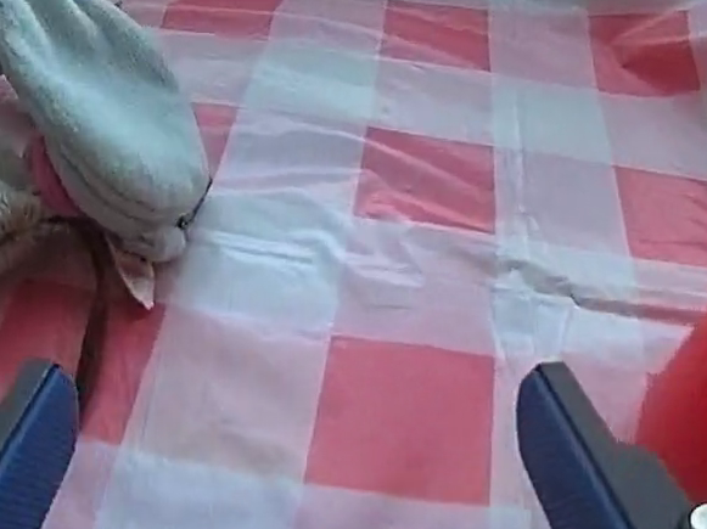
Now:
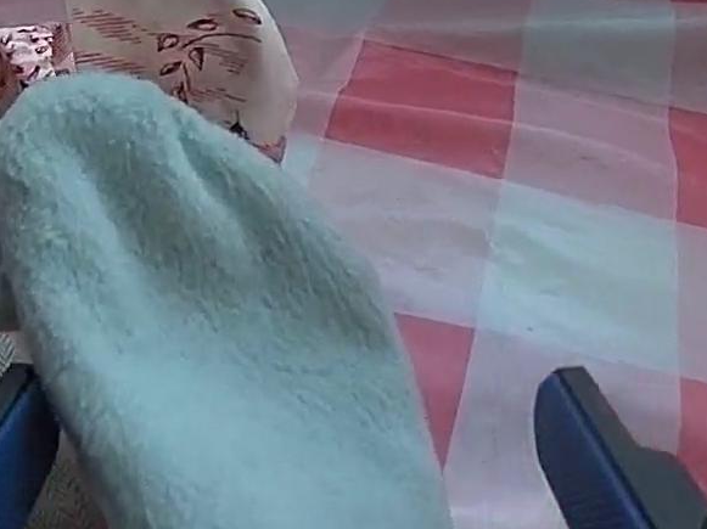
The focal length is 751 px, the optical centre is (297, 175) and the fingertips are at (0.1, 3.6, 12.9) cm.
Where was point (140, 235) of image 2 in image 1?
[51, 28]
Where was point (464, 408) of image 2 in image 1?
[230, 142]
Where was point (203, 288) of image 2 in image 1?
[81, 52]
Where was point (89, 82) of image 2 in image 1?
out of view
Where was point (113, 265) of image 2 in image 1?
[42, 37]
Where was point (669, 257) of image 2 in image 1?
[372, 74]
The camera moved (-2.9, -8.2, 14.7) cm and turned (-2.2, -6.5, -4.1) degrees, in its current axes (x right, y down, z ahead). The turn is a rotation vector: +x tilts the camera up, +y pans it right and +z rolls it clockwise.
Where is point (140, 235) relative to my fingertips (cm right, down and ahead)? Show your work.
Match in image 1: (51, 28)
Lens distortion: too large to triangulate
Estimated depth ≈ 12.3 cm
Right of the camera = (x - centre x) · depth / focal length = (140 - 297) · 12.3 / 751 = -2.6 cm
Down from the camera = (y - centre y) · depth / focal length = (235 - 175) · 12.3 / 751 = 1.0 cm
From the fingertips = (right, down, depth) - fingertips = (-2.6, 1.0, 12.3) - (0.1, 3.6, 12.9) = (-2.7, -2.6, -0.6) cm
Between the fingers? no
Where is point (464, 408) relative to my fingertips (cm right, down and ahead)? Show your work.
Match in image 1: (230, 142)
Lens distortion: significant, but it mostly cancels in the depth
Without the rotation = (230, 142) rotated by (2.2, 6.5, 4.1) degrees = (319, 112)
Shift in y = 112 - 408 = -296 px
Pixels from centre = 112 - 175 = -63 px
Depth = (focal length · move down - pixels from centre · move ahead) / shift = (751 · (-8.2) - (-63) · 14.7) / (-296) = (-6158.2 - (-926.1)) / (-296) = -5232.1 / (-296) = 17.7 cm
Right of the camera ≈ 4.1 cm
Down from the camera ≈ 5.8 cm
From the fingertips = (right, down, depth) - fingertips = (4.1, 5.8, 17.7) - (0.1, 3.6, 12.9) = (4.0, 2.2, 4.8) cm
Between the fingers? no
